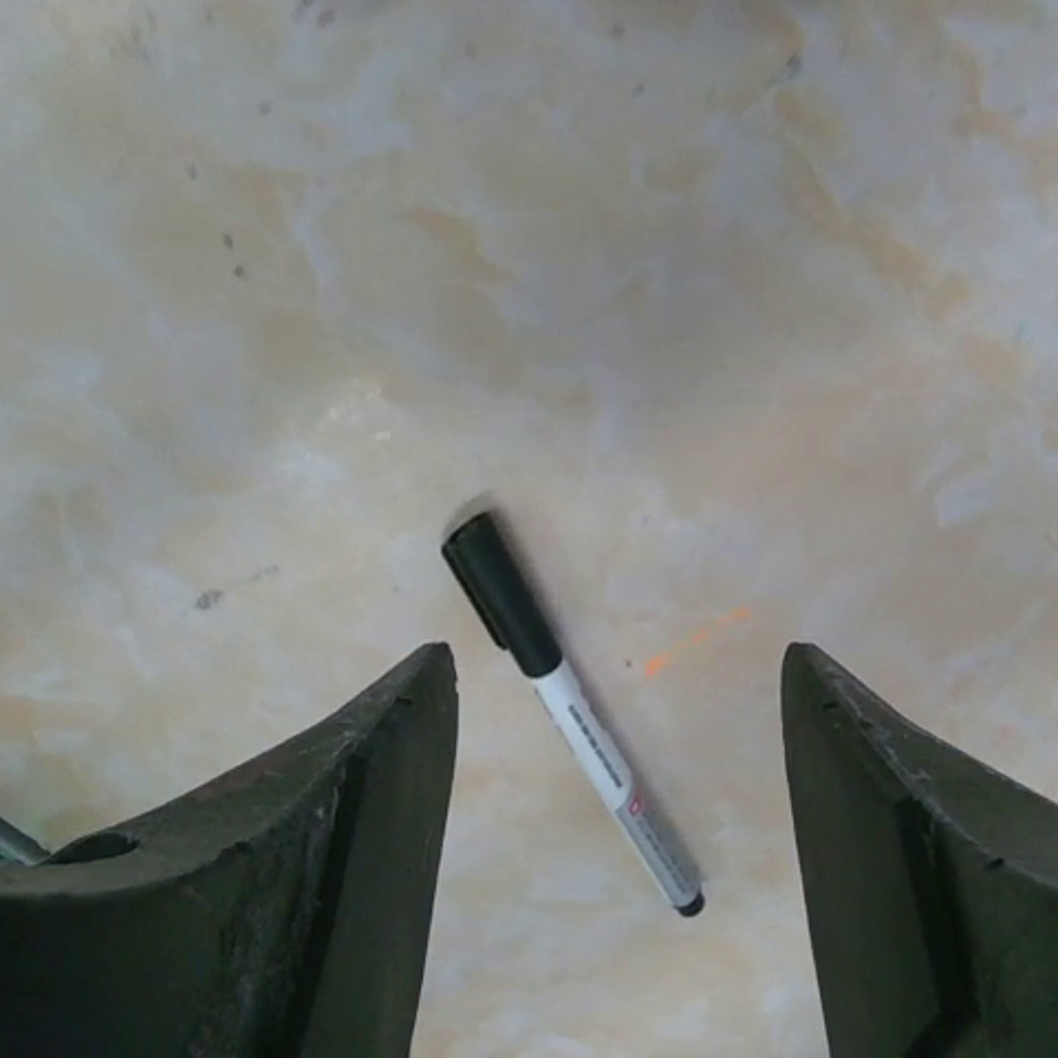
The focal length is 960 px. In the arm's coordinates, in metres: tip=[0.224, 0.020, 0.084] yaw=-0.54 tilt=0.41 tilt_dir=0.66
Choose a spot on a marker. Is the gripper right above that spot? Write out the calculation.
Marker: at (479, 560)
Where the gripper would land: (576, 481)
Gap right in the picture ~ -0.022 m
Gap up in the picture ~ -0.016 m
Picture right, in the arm's axes = (cos(yaw), sin(yaw)) = (cos(-0.54), sin(-0.54)) = (0.858, -0.514)
Picture up, in the arm's axes = (-sin(yaw), cos(yaw)) = (0.514, 0.858)
Move = gap right * picture right + gap up * picture up = -0.022 * (0.858, -0.514) + (-0.016) * (0.514, 0.858) = (-0.027, -0.002) m
New position = tip + move = (0.224, 0.020) + (-0.027, -0.002) = (0.197, 0.018) m
Distance to move = sqrt((-0.027)**2 + (-0.002)**2) = 0.027 m
Lined up (within 0.02 m)? 0.027 >= 0.02, so no
